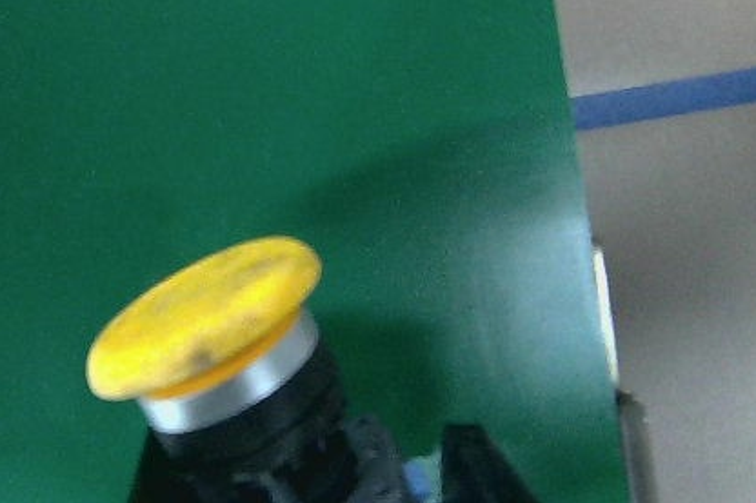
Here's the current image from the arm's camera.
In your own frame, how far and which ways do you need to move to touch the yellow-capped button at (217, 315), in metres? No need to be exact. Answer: 0.02 to the left, 0.04 up, 0.02 back
